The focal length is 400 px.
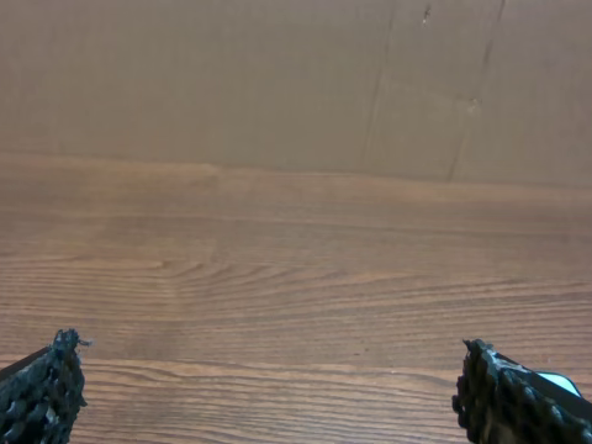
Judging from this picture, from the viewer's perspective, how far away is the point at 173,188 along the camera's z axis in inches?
21.04

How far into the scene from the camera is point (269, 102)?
0.579 m

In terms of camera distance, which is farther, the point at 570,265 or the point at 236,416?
the point at 570,265

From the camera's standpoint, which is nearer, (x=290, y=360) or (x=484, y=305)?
(x=290, y=360)

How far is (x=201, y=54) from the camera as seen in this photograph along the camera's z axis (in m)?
0.541

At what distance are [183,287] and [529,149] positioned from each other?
571mm

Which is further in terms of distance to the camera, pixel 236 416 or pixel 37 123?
pixel 37 123

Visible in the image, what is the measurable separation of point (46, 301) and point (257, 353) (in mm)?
187

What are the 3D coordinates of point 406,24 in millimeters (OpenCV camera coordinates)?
(147, -265, 540)

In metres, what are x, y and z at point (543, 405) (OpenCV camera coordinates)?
(0.043, 0.032, 0.071)

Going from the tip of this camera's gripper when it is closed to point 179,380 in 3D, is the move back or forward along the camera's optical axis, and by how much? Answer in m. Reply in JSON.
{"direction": "forward", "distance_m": 0.183}

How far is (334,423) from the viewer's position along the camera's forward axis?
0.263m

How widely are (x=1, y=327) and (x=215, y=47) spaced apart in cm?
41.6

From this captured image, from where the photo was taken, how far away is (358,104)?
58.9 centimetres

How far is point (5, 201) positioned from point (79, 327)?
0.258m

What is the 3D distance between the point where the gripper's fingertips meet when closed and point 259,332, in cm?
23.9

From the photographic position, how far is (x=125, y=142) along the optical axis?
59.3 cm

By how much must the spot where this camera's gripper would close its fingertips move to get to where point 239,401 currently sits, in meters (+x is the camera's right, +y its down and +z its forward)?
(-0.033, 0.088, 0.174)

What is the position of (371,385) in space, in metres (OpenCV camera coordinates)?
(0.055, 0.119, 0.293)

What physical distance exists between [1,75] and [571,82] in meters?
0.811

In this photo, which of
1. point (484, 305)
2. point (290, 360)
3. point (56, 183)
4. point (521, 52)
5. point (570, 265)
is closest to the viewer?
point (290, 360)

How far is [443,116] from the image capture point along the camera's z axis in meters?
0.606

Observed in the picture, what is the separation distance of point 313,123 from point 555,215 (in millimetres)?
364

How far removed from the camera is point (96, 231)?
0.429 metres

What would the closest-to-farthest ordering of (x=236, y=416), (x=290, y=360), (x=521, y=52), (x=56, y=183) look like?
(x=236, y=416) → (x=290, y=360) → (x=56, y=183) → (x=521, y=52)

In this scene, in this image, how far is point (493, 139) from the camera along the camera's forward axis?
0.628 meters

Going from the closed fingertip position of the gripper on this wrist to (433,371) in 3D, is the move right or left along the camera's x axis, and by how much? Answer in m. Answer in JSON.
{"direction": "right", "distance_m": 0.111}
